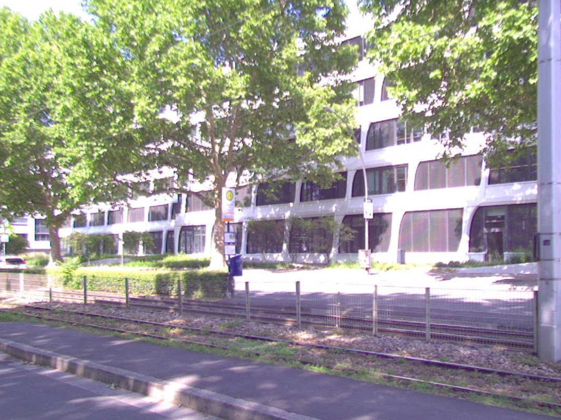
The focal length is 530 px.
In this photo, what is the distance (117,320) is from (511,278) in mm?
16723

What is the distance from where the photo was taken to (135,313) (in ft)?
46.1

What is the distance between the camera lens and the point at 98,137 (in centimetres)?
3860

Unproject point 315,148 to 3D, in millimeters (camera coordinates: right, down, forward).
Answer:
(2091, -3411, 30565)

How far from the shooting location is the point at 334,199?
4431cm

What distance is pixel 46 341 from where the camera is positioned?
30.3 ft

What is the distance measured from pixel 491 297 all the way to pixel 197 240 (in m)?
44.8

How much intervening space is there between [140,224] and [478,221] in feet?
175

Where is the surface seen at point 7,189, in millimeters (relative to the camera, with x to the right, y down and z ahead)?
(-27912, -1931, 56996)

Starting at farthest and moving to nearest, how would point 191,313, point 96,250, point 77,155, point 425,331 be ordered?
point 96,250 → point 77,155 → point 191,313 → point 425,331

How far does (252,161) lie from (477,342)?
30.8m

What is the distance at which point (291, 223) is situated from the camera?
40.5 m

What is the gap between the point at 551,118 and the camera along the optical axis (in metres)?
6.90

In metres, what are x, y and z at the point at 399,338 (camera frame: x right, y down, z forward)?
(2.15, 2.26, 9.28)

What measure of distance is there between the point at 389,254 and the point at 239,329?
3070 cm

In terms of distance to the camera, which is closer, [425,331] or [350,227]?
[425,331]

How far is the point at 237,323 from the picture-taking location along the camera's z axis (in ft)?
35.5

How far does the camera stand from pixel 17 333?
1021cm

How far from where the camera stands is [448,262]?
107 ft

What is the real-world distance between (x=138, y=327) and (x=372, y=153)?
107 ft

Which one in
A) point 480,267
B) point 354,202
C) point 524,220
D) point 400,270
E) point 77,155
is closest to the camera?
point 480,267

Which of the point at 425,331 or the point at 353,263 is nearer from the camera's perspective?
the point at 425,331

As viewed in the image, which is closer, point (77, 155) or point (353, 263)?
point (353, 263)
